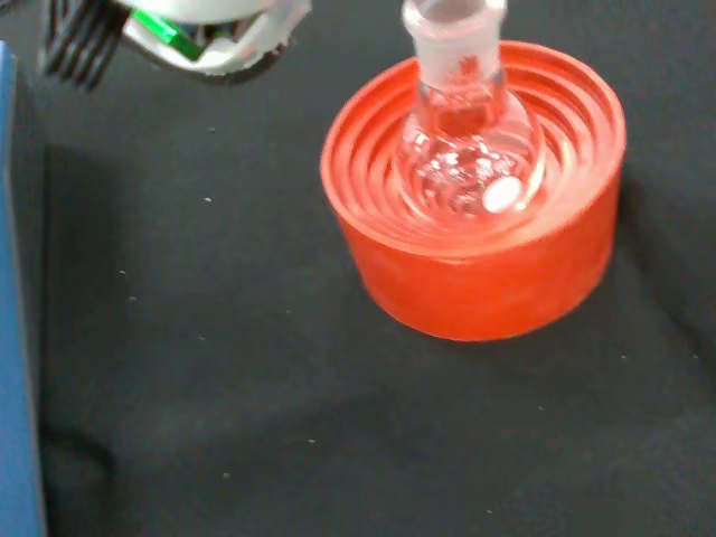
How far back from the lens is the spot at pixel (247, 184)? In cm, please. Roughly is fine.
30 centimetres.

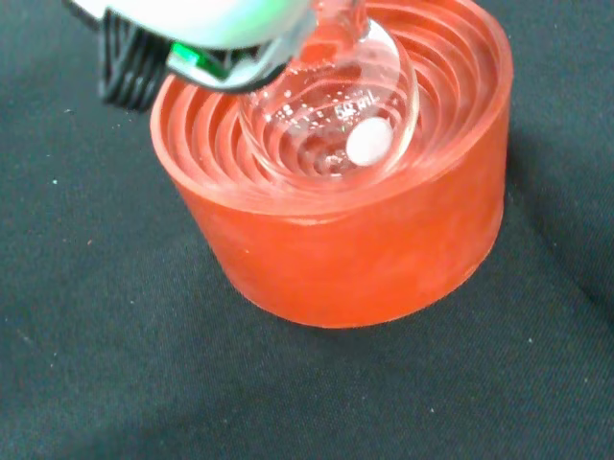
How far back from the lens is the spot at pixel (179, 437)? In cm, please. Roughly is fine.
15 centimetres.

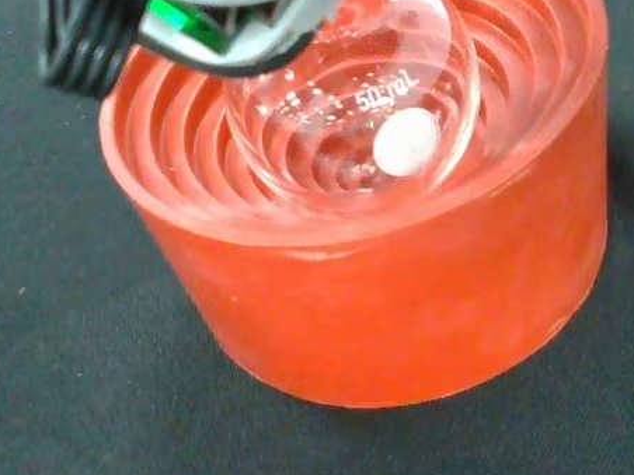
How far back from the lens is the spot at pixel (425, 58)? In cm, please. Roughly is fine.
15 centimetres.

